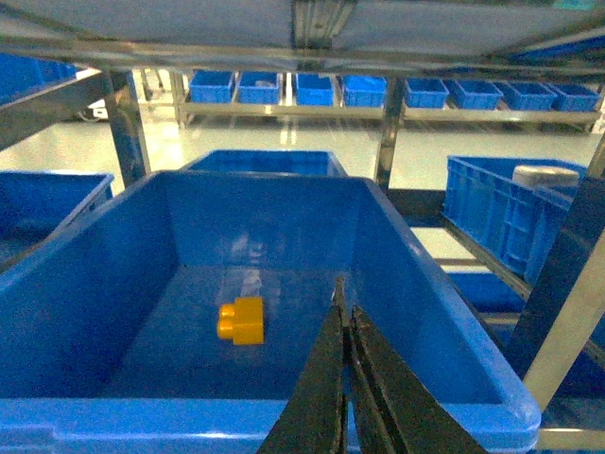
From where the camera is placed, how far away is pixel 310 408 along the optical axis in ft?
0.217

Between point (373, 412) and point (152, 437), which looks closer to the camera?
point (373, 412)

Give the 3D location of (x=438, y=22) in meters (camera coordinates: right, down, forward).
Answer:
(0.093, -0.155, 0.275)

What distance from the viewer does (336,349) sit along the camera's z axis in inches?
3.16

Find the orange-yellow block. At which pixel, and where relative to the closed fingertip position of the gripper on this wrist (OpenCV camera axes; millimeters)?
[241,319], offset (-97, 84, 386)

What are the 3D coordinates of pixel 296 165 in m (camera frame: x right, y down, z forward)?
(-0.039, -0.190, 1.042)

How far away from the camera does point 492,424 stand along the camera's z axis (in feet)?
0.619

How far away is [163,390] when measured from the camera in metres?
0.422

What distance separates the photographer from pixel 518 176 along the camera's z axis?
97.3cm

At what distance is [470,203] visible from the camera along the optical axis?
0.925m

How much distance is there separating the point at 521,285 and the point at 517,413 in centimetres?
58.8

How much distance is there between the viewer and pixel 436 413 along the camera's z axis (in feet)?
0.214

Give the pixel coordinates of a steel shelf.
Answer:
(302,47)

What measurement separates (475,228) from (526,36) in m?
0.632

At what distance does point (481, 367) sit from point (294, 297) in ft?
1.281

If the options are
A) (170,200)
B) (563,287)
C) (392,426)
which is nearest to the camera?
(392,426)

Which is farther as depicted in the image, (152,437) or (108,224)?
(108,224)

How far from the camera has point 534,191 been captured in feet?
2.053

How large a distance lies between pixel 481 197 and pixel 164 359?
73.7 centimetres
